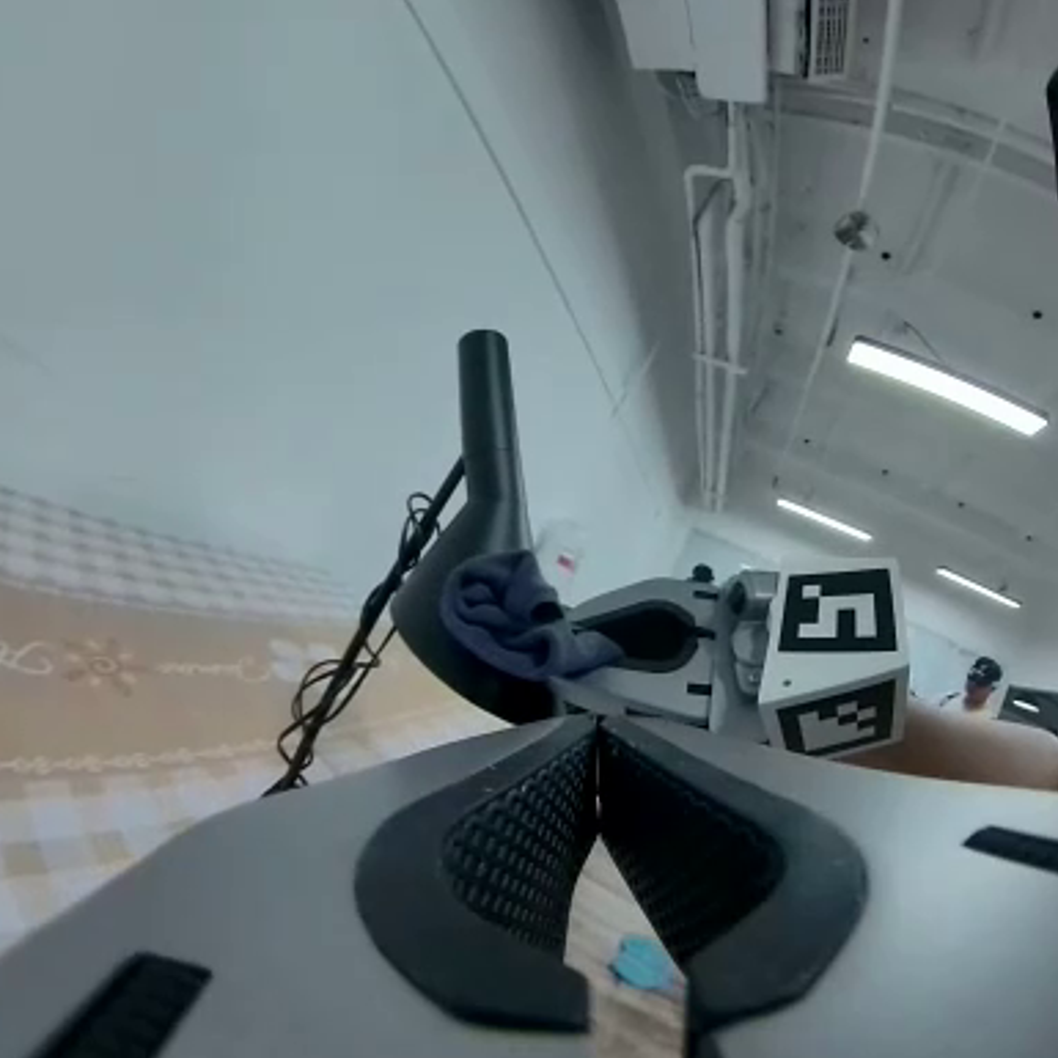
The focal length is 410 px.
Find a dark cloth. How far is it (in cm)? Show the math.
Pixel: (501, 611)
Opposite edges: (464, 565), (569, 677)
Span in pixels = √((569 - 464)² + (677 - 565)²) = 154 px
Actual span ≈ 8.1 cm
Depth = focal length · actual span / span in pixels = 410 · 8.1 / 154 = 21.6 cm
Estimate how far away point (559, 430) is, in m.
2.218
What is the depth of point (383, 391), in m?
1.167
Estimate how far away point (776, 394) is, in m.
4.230
